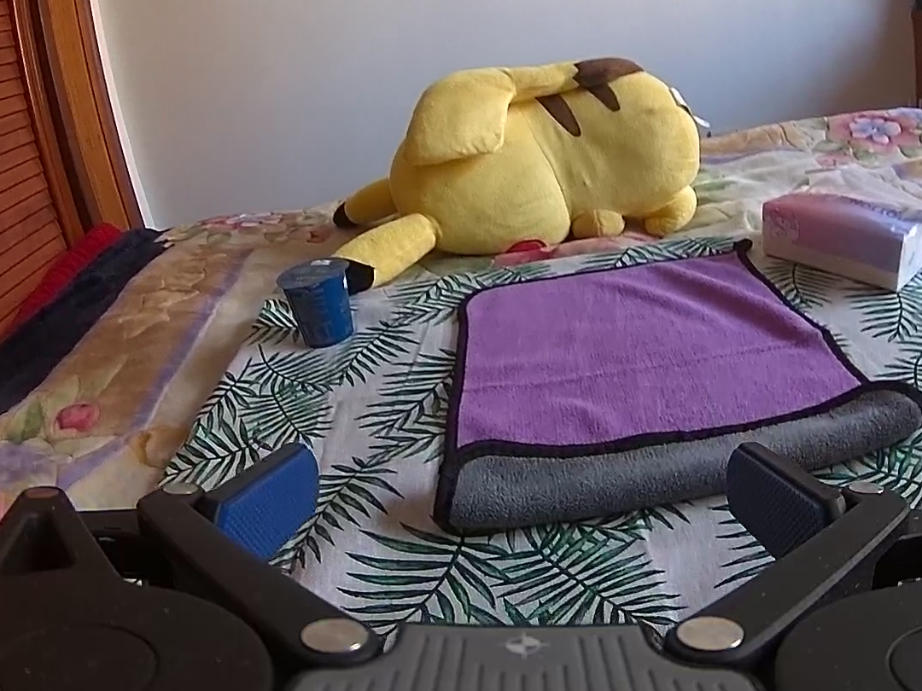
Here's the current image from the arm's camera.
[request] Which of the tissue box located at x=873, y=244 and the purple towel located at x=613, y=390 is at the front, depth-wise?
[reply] Of the tissue box located at x=873, y=244 and the purple towel located at x=613, y=390, the shallower in depth is the purple towel.
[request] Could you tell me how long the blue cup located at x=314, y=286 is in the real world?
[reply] The object referred to as the blue cup located at x=314, y=286 is roughly 3.1 inches long.
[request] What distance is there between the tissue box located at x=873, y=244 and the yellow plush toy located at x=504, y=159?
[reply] The 3D distance between the tissue box located at x=873, y=244 and the yellow plush toy located at x=504, y=159 comes to 16.2 inches.
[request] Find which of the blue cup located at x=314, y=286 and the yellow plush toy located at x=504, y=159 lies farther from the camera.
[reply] Between the blue cup located at x=314, y=286 and the yellow plush toy located at x=504, y=159, the greater distance from the camera belongs to the yellow plush toy.
